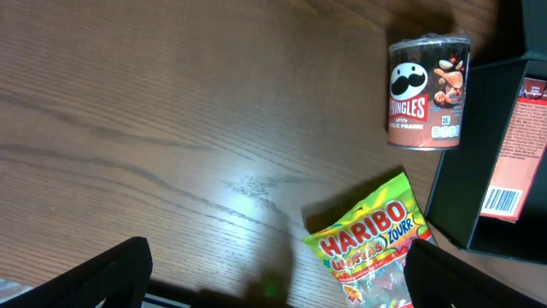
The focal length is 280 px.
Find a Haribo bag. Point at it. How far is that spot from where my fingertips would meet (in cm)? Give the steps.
Where the fingertips would meet: pixel (272, 252), depth ≈ 9.5 cm
Haribo bag: pixel (361, 246), depth ≈ 32.4 cm
Ahead = object depth - fingertip depth = 32.4 - 9.5 = 22.9 cm
Right of the fingertips ≈ 10.3 cm
Down from the fingertips ≈ 7.4 cm
Total distance = √(ahead² + right² + down²) = √(22.9² + 10.3² + 7.4²) = 26.2 cm
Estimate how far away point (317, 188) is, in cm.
34.2
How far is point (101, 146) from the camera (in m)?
0.35
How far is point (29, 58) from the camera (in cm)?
33.3
